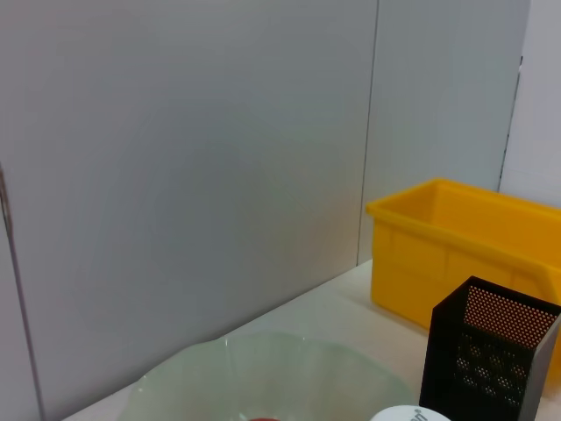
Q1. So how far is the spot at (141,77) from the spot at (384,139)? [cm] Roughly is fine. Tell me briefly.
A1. Roughly 35 centimetres in a straight line.

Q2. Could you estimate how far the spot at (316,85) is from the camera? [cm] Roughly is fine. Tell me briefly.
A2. I'd say 55 centimetres.

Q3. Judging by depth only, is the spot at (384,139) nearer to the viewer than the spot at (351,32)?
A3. No.

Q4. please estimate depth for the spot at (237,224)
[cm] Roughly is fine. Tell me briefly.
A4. That's 52 centimetres.

